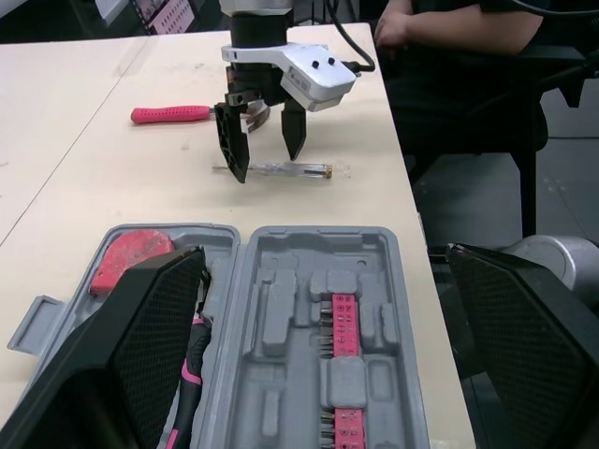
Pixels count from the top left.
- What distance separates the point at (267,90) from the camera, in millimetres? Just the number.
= 306
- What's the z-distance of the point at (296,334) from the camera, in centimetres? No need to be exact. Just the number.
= 25
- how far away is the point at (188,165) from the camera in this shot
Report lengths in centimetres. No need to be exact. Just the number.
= 40
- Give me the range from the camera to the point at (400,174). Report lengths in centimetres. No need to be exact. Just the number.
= 36
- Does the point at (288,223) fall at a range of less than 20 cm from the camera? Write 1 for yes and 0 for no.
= 0
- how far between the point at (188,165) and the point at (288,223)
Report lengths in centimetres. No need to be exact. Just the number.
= 14
